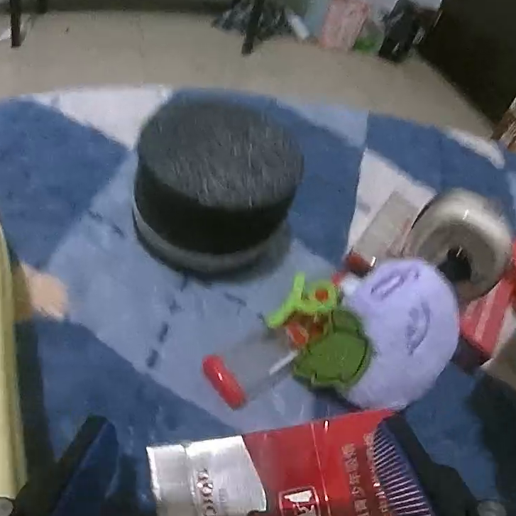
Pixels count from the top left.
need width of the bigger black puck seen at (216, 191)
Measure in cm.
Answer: 6.0cm
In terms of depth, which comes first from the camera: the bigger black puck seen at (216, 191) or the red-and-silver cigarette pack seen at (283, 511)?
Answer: the red-and-silver cigarette pack
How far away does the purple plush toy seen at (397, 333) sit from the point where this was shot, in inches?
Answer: 6.1in
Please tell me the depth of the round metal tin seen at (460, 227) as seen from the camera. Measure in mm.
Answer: 158mm
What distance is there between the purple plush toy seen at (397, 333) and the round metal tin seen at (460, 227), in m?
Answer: 0.052m
